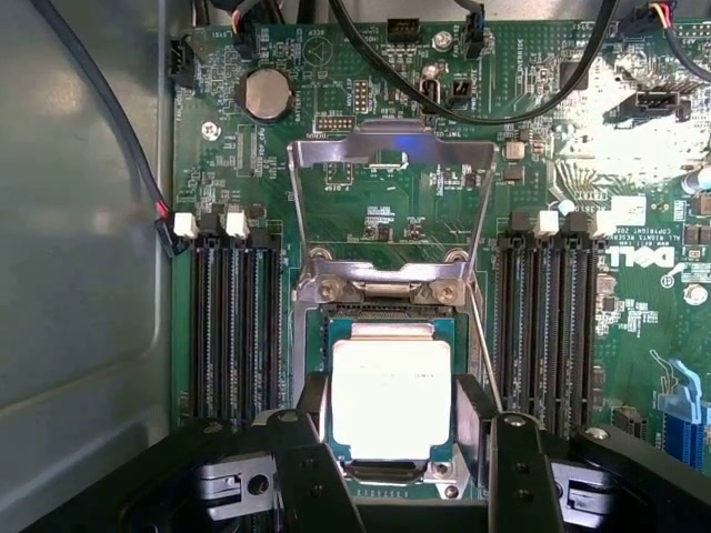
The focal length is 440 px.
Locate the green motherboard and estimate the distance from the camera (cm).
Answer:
(222, 168), 18.4 cm

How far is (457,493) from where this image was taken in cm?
17.8

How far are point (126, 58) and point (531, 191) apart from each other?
0.160 meters

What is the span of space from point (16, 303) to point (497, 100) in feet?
0.578

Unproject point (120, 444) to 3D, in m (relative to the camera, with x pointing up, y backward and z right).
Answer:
(-0.064, -0.159, -0.086)

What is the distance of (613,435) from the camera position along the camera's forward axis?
99mm

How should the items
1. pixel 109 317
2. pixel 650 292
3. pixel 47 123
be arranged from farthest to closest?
1. pixel 650 292
2. pixel 109 317
3. pixel 47 123

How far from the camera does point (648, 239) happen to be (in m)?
0.173

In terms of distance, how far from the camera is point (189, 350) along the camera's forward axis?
7.24 inches

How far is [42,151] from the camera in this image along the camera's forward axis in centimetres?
11.8

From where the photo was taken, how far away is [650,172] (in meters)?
0.173

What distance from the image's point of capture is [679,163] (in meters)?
0.172

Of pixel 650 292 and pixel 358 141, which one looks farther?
pixel 650 292

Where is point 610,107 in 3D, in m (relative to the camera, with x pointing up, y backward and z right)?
(0.066, -0.173, 0.102)

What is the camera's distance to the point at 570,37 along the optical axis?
173 millimetres

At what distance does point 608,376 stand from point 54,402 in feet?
0.643

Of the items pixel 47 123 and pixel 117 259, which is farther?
pixel 117 259

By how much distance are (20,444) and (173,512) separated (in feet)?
0.190
